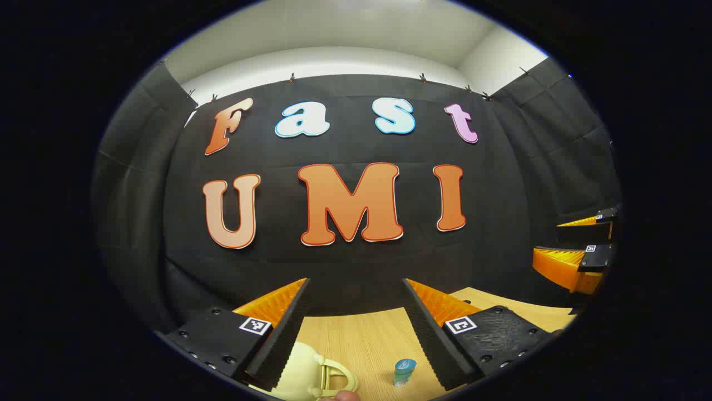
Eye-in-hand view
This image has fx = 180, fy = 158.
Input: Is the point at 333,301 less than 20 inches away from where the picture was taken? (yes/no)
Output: no
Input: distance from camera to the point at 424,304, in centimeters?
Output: 9.0 centimeters
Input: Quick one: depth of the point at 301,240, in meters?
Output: 0.606 meters
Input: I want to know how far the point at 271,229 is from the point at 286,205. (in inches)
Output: 4.5 inches
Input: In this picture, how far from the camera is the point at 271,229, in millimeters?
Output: 599 millimeters
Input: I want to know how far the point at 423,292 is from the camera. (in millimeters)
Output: 111 millimeters
